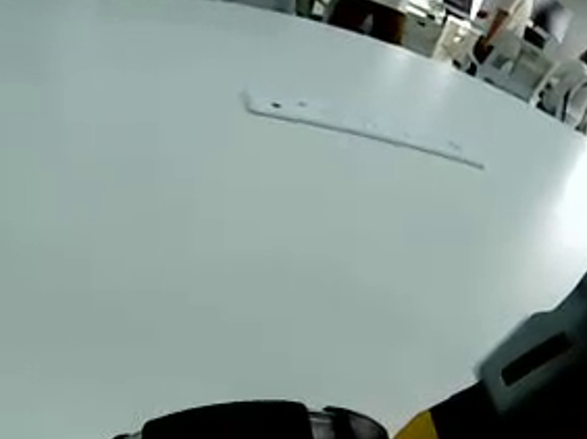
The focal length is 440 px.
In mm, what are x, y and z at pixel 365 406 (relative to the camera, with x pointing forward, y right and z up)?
(180, 32, -82)

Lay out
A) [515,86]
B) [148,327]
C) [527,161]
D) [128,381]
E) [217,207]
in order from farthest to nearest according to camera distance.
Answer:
[515,86] > [527,161] > [217,207] > [148,327] > [128,381]

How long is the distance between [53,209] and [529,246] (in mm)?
369

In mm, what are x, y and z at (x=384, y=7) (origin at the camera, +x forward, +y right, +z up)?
(2273, 516, 1214)

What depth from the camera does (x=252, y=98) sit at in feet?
1.349

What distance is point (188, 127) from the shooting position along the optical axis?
1.070 ft

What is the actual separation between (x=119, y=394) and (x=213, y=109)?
26.8 centimetres

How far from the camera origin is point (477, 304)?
0.260 meters

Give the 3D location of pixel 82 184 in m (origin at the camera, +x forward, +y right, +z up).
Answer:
(0.240, -0.124, 0.023)

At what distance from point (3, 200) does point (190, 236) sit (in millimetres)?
113

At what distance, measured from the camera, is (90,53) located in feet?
1.339

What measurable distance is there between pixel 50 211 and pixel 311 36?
63.8 cm

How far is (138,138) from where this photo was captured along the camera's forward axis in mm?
296

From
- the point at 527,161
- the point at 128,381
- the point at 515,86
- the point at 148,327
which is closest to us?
the point at 128,381

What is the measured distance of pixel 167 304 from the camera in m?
0.193

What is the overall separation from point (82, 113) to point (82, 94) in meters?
0.037

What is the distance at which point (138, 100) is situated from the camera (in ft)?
1.127

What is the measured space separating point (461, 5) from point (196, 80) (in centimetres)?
430.2

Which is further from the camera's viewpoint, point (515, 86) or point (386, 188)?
point (515, 86)

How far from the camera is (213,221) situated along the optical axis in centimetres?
24.7

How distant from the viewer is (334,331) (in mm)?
209

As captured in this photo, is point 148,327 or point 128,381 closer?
point 128,381
